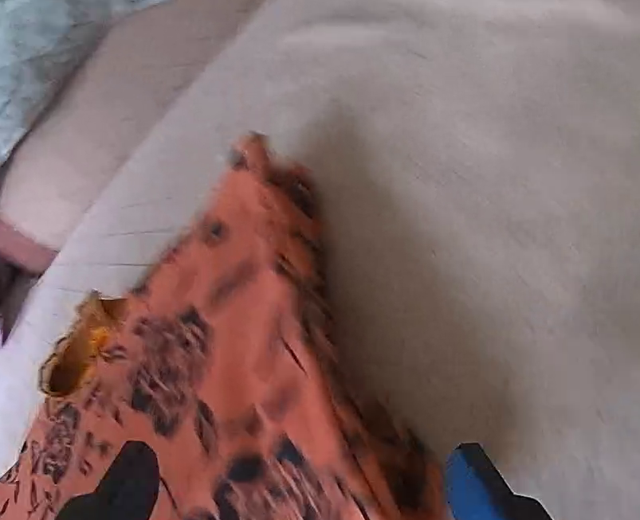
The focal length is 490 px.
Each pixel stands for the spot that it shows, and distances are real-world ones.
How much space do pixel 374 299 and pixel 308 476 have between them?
0.089 meters

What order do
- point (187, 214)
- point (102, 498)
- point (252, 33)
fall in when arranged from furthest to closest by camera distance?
point (252, 33)
point (187, 214)
point (102, 498)

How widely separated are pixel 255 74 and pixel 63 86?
32.4 centimetres

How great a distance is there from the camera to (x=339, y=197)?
272 mm

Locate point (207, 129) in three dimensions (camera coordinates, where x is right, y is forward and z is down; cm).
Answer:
(-10.9, 46.4, -13.0)

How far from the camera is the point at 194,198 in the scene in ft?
1.341

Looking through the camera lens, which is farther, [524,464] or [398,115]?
[398,115]

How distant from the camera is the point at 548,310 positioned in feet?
0.533

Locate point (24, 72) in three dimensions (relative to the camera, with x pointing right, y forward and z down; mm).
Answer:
(-377, 523, -255)

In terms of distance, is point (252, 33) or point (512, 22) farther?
point (252, 33)

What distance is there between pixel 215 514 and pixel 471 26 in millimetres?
297

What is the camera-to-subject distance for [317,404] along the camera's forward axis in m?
0.161

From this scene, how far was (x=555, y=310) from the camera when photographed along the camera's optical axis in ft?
0.526

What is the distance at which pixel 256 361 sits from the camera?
0.212 meters

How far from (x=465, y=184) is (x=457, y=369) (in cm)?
8.6

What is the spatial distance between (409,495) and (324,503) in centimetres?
2.8

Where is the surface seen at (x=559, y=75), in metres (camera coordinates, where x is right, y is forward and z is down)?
(0.114, 0.205, -0.091)

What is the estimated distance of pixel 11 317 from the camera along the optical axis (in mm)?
722

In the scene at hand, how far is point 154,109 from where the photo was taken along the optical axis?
635mm

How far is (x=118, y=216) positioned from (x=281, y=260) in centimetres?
39.1

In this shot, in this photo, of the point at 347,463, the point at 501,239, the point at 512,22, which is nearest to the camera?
the point at 347,463

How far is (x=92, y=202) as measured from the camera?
2.278 feet

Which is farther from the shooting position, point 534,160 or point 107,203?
point 107,203
